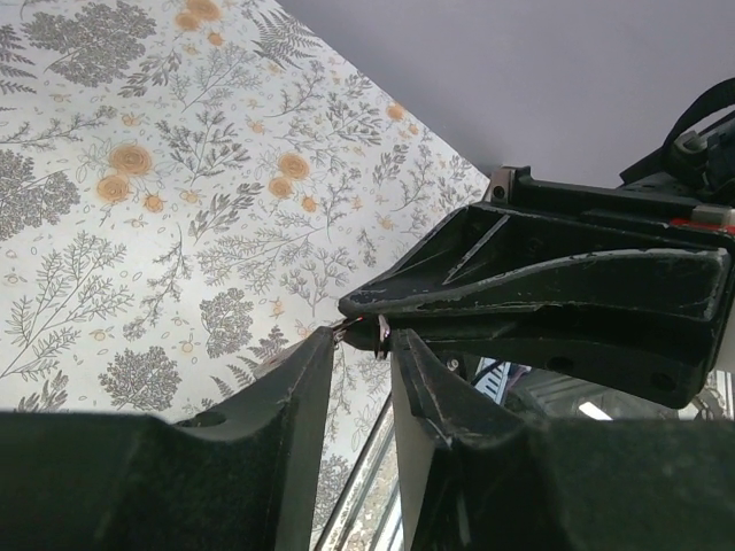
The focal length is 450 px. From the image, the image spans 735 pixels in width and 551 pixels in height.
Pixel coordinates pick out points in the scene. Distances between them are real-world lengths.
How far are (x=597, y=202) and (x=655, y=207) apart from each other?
0.020m

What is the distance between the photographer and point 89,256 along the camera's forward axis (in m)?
0.404

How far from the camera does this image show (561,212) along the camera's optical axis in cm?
18.1

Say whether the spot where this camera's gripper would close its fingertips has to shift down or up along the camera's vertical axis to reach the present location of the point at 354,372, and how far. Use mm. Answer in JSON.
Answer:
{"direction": "down", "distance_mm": 79}

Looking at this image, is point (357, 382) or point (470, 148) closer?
point (357, 382)

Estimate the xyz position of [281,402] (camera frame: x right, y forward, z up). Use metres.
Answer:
(-0.016, 0.083, -0.022)

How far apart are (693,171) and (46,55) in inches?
23.13

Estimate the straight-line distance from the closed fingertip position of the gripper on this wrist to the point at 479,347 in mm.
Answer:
47

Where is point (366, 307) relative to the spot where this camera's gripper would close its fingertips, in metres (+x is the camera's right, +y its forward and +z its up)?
(0.003, 0.011, 0.009)

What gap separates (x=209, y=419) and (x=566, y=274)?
120 millimetres

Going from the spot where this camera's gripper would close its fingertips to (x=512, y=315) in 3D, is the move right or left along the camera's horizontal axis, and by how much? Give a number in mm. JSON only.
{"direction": "right", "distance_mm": 56}

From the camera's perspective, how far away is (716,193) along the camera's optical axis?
0.190 meters

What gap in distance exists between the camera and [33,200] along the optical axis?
1.319 feet

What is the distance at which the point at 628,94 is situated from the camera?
61.8cm

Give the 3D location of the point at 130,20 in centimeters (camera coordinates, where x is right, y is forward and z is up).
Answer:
(-29.1, 53.5, 31.7)

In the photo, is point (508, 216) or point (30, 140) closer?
point (508, 216)

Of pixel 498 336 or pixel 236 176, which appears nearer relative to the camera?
pixel 498 336

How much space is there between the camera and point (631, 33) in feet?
1.865

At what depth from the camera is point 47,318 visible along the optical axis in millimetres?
370

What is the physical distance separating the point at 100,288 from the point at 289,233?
20.0 centimetres

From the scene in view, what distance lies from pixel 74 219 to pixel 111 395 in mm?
170

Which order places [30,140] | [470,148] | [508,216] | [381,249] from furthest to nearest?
1. [470,148]
2. [381,249]
3. [30,140]
4. [508,216]

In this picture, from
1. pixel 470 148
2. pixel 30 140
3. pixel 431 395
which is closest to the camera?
pixel 431 395

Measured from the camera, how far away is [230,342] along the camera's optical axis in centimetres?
43.1

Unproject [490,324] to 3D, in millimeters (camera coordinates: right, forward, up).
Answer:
(44, 163, -16)

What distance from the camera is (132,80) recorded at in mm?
502

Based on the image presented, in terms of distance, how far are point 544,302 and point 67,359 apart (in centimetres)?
37.9
